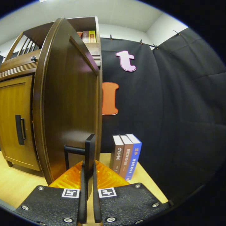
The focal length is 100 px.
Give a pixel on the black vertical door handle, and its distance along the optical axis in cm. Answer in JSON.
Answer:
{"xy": [89, 156], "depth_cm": 10.9}

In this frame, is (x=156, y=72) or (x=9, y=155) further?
(x=156, y=72)

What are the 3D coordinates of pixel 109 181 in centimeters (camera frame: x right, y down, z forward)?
(0.2, 8.0, 8.4)

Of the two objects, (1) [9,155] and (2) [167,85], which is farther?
(2) [167,85]

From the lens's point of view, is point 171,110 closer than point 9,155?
No

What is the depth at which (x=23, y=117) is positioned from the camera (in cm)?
30.3

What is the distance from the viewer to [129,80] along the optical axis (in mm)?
898

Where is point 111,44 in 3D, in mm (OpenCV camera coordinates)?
(46, -842, 870)

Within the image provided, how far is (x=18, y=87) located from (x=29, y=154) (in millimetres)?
378

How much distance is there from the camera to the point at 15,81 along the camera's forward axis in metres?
0.279

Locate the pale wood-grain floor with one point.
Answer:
(8, 179)

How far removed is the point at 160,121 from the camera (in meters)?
0.956

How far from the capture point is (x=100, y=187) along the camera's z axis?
0.235ft

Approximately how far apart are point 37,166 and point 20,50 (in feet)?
2.998

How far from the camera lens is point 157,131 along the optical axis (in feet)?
3.129

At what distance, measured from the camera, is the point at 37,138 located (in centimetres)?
8.6

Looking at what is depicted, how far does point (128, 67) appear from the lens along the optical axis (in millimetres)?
897

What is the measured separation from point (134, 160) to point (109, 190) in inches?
16.80

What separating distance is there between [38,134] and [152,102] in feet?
3.234
